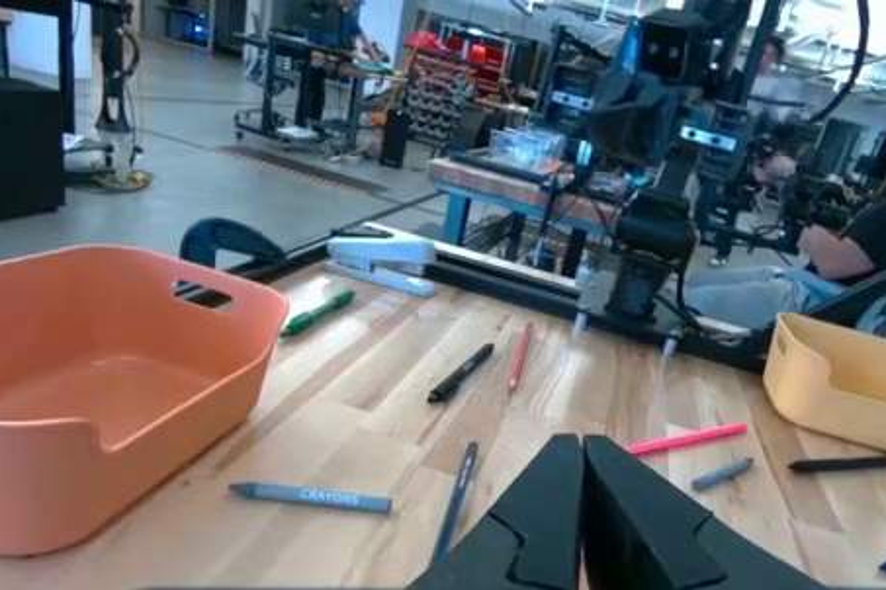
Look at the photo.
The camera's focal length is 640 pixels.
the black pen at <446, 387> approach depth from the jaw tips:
37.6cm
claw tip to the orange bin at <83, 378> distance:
41.5cm
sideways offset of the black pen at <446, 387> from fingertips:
Left 8.0cm
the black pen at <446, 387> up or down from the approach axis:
Down
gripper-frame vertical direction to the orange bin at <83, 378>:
Down
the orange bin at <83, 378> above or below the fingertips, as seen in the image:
Above
